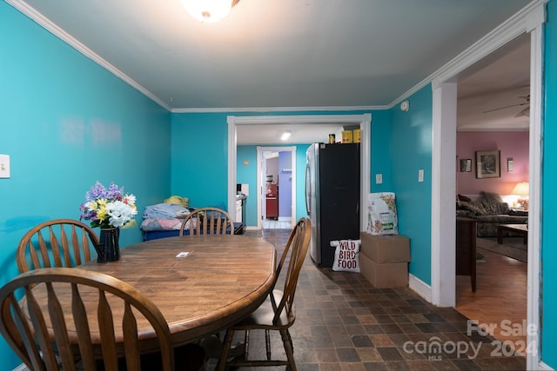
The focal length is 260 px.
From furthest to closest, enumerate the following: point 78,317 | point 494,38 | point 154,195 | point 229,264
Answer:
point 154,195 → point 494,38 → point 229,264 → point 78,317

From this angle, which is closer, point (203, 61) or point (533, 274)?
point (533, 274)

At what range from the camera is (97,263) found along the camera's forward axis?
140 centimetres

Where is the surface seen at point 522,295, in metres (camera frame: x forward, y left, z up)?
(2.63, -2.47, -1.12)

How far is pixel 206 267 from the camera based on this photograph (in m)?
1.34

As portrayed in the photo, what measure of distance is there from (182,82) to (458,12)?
235cm

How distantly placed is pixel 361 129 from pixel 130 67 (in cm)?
284

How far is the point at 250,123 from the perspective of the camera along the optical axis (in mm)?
3668

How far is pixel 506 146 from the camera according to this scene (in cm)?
617

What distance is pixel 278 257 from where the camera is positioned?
427 cm

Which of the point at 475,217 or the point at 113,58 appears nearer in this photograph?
the point at 113,58

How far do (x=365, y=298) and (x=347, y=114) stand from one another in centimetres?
235

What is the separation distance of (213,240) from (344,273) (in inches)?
81.4

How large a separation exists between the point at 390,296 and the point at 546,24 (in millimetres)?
2416

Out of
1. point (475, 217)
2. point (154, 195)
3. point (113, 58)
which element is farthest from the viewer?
point (475, 217)

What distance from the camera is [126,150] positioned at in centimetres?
254

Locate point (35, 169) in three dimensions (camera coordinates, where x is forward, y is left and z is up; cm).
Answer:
(158, 147, 9)

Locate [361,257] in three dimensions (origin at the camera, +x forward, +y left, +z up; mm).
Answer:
(3322, -1063, -924)

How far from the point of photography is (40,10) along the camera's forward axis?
1541 mm

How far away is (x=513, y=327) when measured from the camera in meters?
2.09

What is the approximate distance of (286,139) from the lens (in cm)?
619

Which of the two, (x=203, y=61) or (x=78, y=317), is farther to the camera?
(x=203, y=61)

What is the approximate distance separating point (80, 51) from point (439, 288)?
11.9 ft
